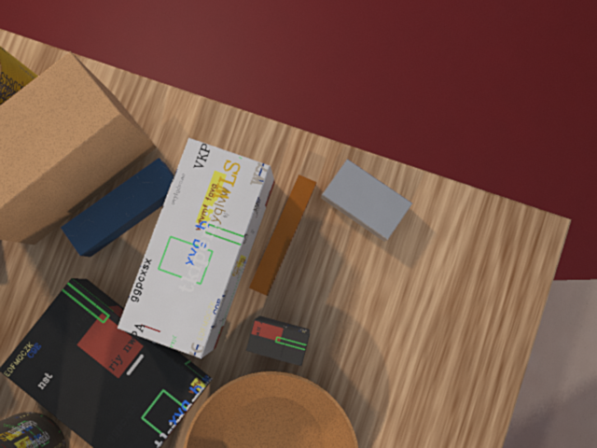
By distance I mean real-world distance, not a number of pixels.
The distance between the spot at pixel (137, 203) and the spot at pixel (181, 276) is 93 millimetres.
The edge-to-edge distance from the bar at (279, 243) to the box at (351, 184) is 9 millimetres.
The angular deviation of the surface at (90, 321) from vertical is 90 deg.
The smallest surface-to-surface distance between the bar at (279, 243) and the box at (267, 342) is 18 millimetres.
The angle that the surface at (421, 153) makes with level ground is 0 deg.
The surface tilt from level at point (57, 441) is 90 deg.
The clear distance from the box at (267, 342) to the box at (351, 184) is 99 millimetres.
